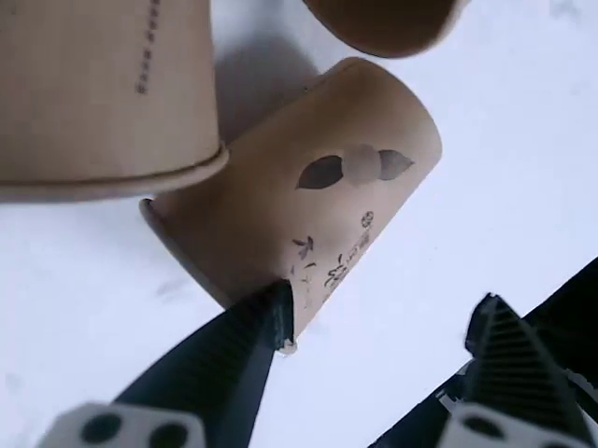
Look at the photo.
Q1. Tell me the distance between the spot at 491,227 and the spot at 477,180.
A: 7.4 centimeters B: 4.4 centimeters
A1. A

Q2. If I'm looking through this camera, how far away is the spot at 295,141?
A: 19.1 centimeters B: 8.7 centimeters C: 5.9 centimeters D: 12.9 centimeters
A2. D

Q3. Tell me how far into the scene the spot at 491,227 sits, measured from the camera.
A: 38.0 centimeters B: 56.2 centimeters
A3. A

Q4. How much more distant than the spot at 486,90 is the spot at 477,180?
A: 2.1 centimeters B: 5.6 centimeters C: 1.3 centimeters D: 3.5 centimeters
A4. B

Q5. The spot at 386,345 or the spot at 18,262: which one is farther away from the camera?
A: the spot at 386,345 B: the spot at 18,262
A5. A

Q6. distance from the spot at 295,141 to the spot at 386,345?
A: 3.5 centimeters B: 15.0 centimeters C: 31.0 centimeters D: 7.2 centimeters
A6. C

